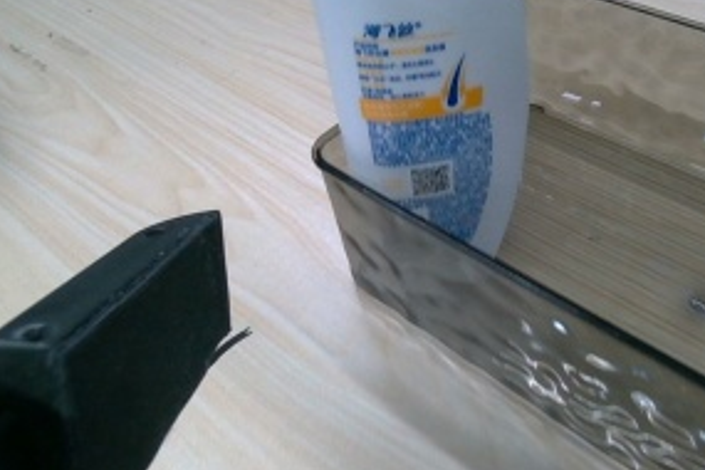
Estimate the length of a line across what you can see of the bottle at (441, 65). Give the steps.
True span ≈ 5.5 cm
Endpoints: (332, 81), (525, 54)
Span in the image = √((525 - 332)² + (81 - 54)²) = 195 px
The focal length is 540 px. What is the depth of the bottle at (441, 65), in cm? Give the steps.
Distance from the camera = focal length × true span / span in the image = 540 × 5.5 / 195 = 15.2 cm
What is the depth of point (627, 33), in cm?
24.6
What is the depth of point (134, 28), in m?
0.39
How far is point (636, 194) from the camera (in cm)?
26.0
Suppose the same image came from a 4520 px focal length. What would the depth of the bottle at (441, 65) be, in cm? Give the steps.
Distance from the camera = focal length × true span / span in the image = 4520 × 5.5 / 195 = 127.5 cm
